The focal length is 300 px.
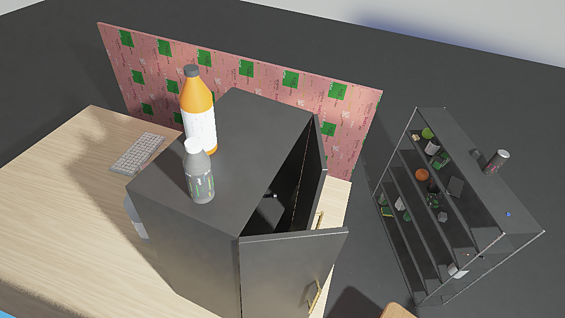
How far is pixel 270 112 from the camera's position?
0.855 m

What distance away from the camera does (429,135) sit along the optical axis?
1.818 meters

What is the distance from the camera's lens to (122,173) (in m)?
1.415

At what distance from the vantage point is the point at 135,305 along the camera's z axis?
3.383 ft

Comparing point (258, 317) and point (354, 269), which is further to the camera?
point (354, 269)

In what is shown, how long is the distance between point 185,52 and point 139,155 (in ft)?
1.996

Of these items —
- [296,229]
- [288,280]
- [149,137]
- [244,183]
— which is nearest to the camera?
[244,183]

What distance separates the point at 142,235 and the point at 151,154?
1.658 feet

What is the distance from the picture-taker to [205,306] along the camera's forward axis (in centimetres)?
101.7

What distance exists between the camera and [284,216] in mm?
1285

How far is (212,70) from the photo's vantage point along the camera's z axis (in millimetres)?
1633

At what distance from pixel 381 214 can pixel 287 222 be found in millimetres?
1255

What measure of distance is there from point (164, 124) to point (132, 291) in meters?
1.281

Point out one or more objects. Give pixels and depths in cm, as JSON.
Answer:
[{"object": "keyboard", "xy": [137, 154], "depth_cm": 150.1}, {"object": "bottle", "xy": [198, 171], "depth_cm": 54.8}]

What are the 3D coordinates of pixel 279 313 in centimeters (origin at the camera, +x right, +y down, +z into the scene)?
(-1.1, 48.2, 91.9)

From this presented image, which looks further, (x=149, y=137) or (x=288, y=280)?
(x=149, y=137)

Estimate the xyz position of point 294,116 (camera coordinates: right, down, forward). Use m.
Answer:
(0.036, -0.123, 0.852)

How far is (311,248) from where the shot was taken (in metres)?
0.627
